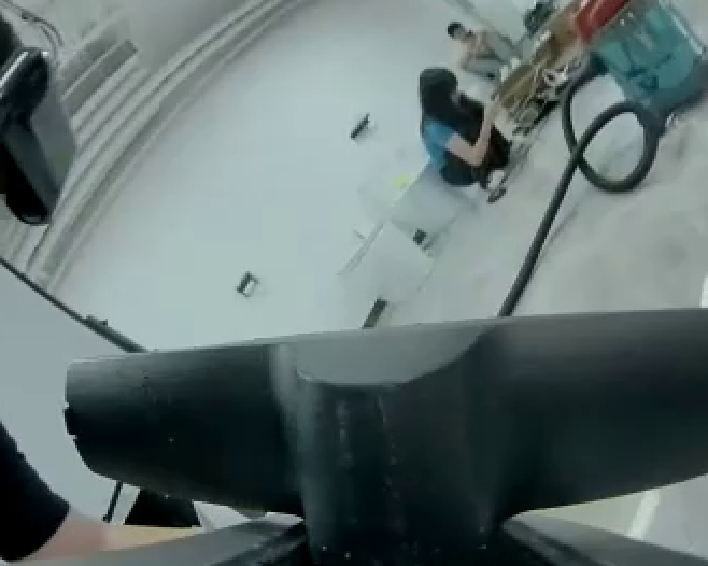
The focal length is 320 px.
Prompt: If I'm looking through this camera, how far away is the spot at (188, 76)?
Response: 8.4 feet

Prompt: What is the distance between the camera and the spot at (285, 252)?
Response: 8.7 feet

Prompt: Find the distance between the spot at (543, 166) and the camera.
Response: 4.6 feet

